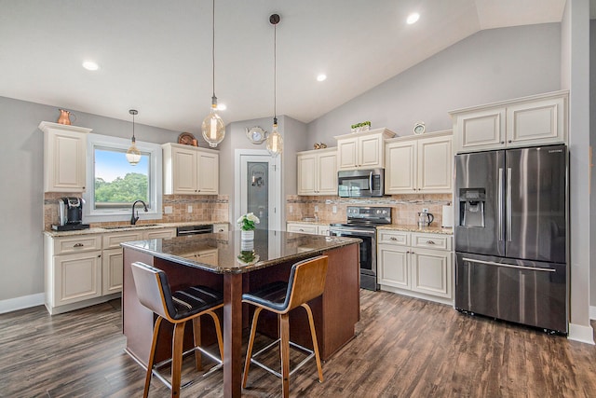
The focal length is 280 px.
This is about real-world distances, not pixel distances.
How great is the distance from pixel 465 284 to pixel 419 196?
1443mm

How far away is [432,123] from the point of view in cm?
404

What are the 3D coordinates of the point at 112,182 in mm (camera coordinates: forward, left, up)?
(4250, 2851, 257)

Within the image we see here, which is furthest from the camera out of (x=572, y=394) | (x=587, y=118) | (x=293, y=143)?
(x=293, y=143)

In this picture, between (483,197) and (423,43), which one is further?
(423,43)

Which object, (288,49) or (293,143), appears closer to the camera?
(288,49)

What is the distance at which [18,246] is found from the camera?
3381 mm

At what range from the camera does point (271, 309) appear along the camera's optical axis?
1.79 meters

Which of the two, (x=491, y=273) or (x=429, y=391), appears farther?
(x=491, y=273)

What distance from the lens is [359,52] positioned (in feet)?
11.9

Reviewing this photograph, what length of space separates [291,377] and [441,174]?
10.0ft

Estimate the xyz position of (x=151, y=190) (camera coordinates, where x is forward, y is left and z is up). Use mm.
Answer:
(4695, 2487, 142)

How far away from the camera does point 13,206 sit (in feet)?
11.0

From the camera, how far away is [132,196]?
4.46 m

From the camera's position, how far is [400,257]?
3.76m

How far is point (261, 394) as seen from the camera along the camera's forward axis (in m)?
1.86

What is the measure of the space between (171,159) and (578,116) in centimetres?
512

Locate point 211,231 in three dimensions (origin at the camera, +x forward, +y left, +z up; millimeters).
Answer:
(4770, 1484, -561)

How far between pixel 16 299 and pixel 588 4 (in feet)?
22.5

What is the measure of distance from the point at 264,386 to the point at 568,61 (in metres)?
4.06

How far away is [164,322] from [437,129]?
4.06 m

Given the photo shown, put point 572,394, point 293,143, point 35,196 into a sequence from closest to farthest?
point 572,394, point 35,196, point 293,143

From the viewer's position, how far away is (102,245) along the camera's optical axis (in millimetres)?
3471
